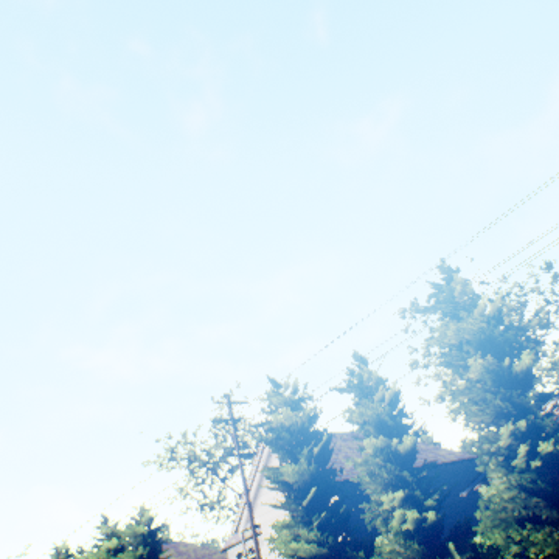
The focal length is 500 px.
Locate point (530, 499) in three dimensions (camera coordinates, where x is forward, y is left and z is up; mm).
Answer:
(13723, -7385, -6480)

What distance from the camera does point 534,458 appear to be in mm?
14925

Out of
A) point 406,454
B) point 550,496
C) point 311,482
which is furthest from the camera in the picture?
point 311,482

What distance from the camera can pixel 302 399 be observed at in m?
23.8

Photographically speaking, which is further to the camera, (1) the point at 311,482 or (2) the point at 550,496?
(1) the point at 311,482

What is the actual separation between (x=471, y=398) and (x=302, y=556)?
1098cm

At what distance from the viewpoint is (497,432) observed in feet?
51.9

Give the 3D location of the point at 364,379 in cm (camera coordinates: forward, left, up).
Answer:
(2076, -371, -433)

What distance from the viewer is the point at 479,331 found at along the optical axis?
16.1 m

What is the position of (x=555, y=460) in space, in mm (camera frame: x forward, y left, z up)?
(13970, -8299, -5471)

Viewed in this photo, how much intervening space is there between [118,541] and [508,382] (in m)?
34.0

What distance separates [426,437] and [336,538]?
45.0 m

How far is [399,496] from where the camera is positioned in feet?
58.1

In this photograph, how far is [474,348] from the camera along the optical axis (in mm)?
16567

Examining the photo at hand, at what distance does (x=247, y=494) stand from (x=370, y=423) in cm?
701

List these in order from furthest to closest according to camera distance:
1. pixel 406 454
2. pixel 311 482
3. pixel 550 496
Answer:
1. pixel 311 482
2. pixel 406 454
3. pixel 550 496

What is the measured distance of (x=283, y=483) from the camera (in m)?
22.8

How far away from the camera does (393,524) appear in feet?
57.5

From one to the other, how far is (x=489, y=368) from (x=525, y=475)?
3639 mm

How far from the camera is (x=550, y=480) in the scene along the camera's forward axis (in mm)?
13541

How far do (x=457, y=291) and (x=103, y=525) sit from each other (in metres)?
34.3

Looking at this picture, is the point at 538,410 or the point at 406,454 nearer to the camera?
the point at 538,410
